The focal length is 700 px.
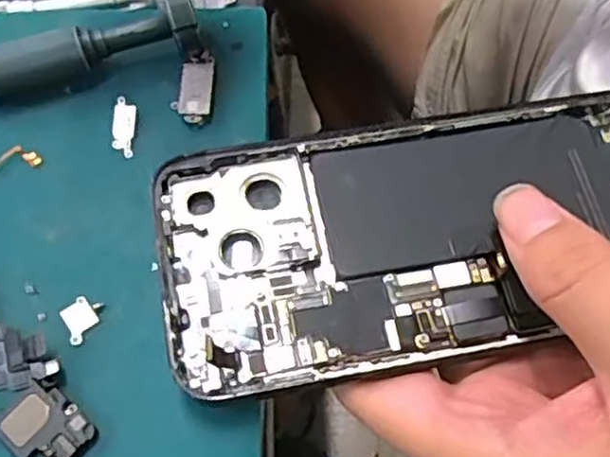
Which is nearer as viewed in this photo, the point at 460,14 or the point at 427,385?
the point at 427,385

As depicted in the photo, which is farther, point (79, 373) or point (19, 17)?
point (19, 17)

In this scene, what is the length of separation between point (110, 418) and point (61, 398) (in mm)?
15

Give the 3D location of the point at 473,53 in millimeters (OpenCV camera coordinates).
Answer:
(131, -136, 550)

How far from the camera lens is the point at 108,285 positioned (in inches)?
8.24

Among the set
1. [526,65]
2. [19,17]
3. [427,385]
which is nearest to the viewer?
[427,385]

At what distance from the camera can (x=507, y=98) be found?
53.6 cm

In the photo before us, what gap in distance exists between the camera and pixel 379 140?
22.0 centimetres

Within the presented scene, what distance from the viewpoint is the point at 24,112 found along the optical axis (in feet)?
0.768

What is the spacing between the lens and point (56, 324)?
204 millimetres

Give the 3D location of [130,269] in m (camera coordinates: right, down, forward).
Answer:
(-0.053, 0.013, 0.211)

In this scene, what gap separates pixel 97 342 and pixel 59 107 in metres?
0.083

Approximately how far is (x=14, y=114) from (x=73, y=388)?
9.7 centimetres

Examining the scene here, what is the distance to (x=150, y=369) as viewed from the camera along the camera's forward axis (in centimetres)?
19.8

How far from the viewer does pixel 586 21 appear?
526 millimetres

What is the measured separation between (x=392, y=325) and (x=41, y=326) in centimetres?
10.3

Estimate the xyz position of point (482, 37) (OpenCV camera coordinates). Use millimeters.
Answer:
(138, -148, 548)

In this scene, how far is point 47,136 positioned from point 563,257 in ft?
0.538

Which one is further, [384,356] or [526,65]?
[526,65]

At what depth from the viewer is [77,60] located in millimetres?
232

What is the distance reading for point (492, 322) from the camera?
0.630 ft

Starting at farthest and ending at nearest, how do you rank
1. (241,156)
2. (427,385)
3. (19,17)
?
(19,17) → (241,156) → (427,385)
